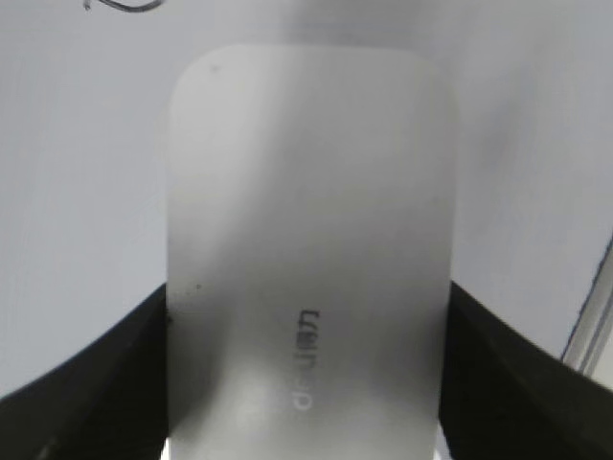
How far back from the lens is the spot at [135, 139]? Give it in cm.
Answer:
24.9 centimeters, roughly.
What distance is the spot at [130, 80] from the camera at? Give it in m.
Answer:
Approximately 0.246 meters.
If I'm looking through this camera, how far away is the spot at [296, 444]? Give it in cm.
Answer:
Looks like 9.6 centimeters.
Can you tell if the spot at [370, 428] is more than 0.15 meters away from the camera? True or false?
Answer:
false
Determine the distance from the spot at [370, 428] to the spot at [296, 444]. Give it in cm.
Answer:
They're about 1.5 centimeters apart.
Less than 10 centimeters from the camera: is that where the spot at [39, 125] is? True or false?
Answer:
false
